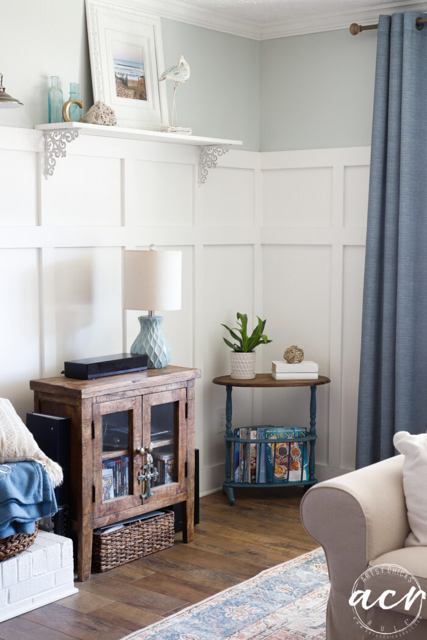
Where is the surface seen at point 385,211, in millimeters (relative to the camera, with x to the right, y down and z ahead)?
(876, -552, 4051)

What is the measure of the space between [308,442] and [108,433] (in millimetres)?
1422

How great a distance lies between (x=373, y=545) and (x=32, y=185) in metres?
2.09

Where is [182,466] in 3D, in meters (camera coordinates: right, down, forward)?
(-0.14, 0.68, 3.67)

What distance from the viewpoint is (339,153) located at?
4.34 metres

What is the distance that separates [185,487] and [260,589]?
677 mm

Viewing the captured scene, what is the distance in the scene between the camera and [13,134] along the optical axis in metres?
3.33

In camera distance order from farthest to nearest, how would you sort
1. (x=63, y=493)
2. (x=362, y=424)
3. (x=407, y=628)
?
1. (x=362, y=424)
2. (x=63, y=493)
3. (x=407, y=628)

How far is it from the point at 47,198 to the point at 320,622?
2080 millimetres

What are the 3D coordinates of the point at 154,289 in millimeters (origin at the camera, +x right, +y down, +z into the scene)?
(-267, -138, 3561)

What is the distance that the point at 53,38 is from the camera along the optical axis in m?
3.48

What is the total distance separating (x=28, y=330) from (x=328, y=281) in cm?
178

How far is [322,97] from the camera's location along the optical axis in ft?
14.4

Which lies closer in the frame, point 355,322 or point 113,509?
point 113,509

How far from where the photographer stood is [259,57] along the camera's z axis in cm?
463

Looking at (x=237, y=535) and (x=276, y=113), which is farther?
(x=276, y=113)

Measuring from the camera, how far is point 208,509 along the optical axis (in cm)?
421

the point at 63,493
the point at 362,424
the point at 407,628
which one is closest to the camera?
the point at 407,628

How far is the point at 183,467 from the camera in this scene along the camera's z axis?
368cm

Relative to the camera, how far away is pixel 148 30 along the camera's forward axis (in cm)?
390

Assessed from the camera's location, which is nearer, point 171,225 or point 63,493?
point 63,493

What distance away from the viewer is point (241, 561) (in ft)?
11.5

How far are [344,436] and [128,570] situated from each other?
5.20 ft
